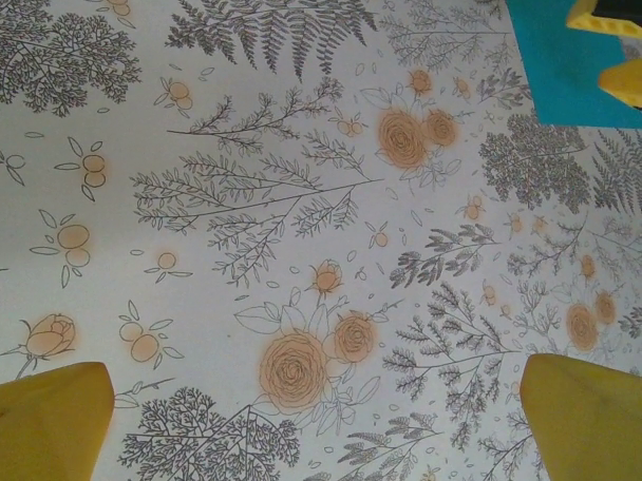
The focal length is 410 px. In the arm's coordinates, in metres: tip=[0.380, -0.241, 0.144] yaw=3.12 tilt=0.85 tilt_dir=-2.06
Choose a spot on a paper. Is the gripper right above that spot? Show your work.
Paper: at (315, 260)
Spot straight below the gripper: (198, 363)
Offset right in the picture ≈ 0.064 m
Offset up in the picture ≈ 0.056 m
Picture right, in the arm's axes = (cos(yaw), sin(yaw)) = (cos(3.12), sin(3.12)) = (-1.000, 0.022)
Picture up, in the arm's axes = (-sin(yaw), cos(yaw)) = (-0.022, -1.000)
Move = offset right × picture right + offset up × picture up = 0.064 × (-1.000, 0.022) + 0.056 × (-0.022, -1.000) = (-0.065, -0.055) m
Goal = tip + move = (0.380, -0.241) + (-0.065, -0.055) = (0.315, -0.296) m
Distance to move = √((-0.065)² + (-0.055)²) = 0.085 m
Lined up (within 0.02 m)? 0.085 ≥ 0.02, so no
